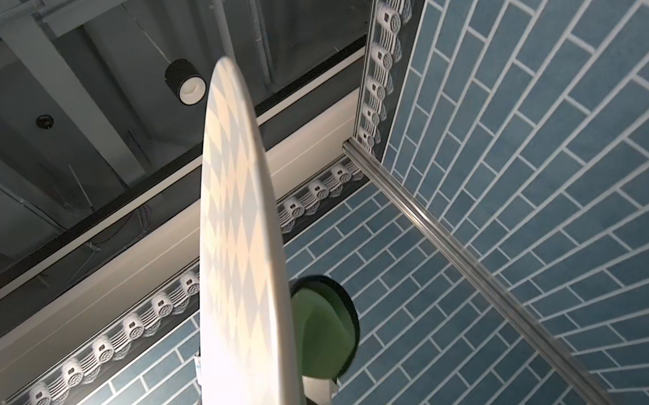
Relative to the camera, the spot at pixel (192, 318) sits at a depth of 752 millimeters.
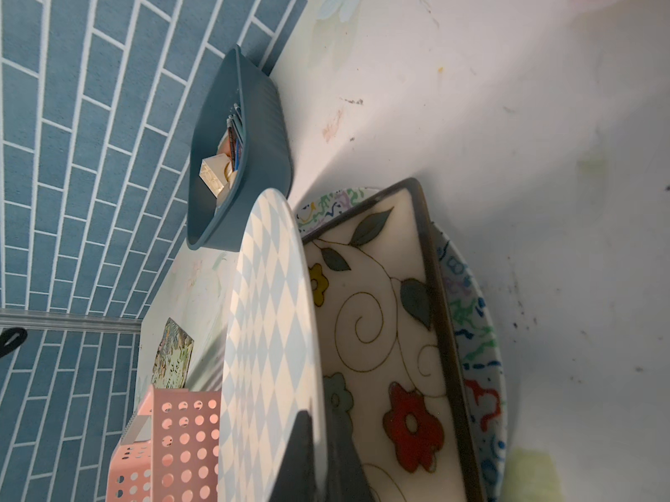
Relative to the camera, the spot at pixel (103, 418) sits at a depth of 657 millimeters.
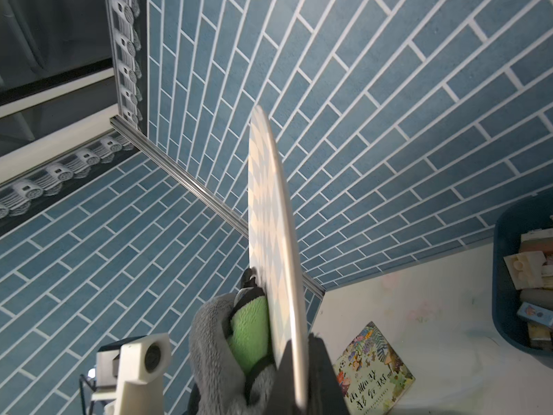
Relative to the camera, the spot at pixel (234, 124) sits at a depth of 615 millimeters.
